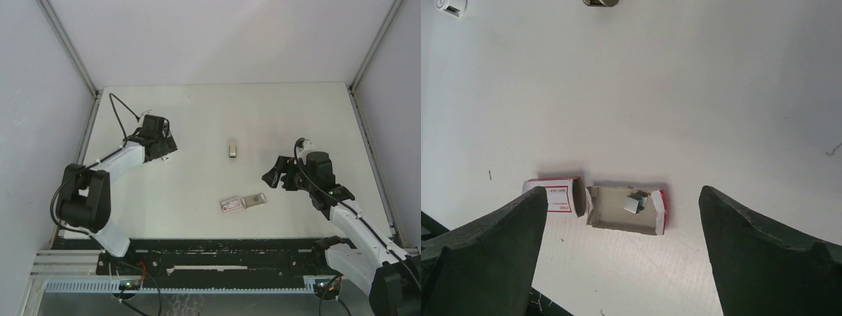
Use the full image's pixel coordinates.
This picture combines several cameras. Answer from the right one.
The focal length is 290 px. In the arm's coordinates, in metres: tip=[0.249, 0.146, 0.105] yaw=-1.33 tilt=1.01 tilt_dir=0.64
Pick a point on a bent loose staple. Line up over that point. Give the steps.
Bent loose staple: at (841, 141)
Spot straight below the gripper: (690, 180)
Gap right in the picture ≈ 0.099 m
Gap up in the picture ≈ 0.026 m
Picture right, in the arm's axes = (cos(yaw), sin(yaw)) = (cos(-1.33), sin(-1.33)) = (0.238, -0.971)
Picture up, in the arm's axes = (-sin(yaw), cos(yaw)) = (0.971, 0.238)
Move = gap right × picture right + gap up × picture up = 0.099 × (0.238, -0.971) + 0.026 × (0.971, 0.238) = (0.049, -0.090) m
New position = tip + move = (0.249, 0.146) + (0.049, -0.090) = (0.298, 0.056) m
Distance to move = √(0.049² + (-0.090)²) = 0.102 m
Lined up already (within 0.02 m)? 0.102 ≥ 0.02, so no
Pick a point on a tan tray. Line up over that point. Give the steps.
Tan tray: at (614, 215)
Spot straight below the gripper: (690, 180)
Gap right in the picture ≈ -0.071 m
Gap up in the picture ≈ -0.035 m
Picture right, in the arm's axes = (cos(yaw), sin(yaw)) = (cos(-1.33), sin(-1.33)) = (0.238, -0.971)
Picture up, in the arm's axes = (-sin(yaw), cos(yaw)) = (0.971, 0.238)
Move = gap right × picture right + gap up × picture up = -0.071 × (0.238, -0.971) + (-0.035) × (0.971, 0.238) = (-0.051, 0.061) m
New position = tip + move = (0.249, 0.146) + (-0.051, 0.061) = (0.198, 0.207) m
Distance to move = √((-0.051)² + 0.061²) = 0.080 m
Lined up already (within 0.02 m)? 0.080 ≥ 0.02, so no
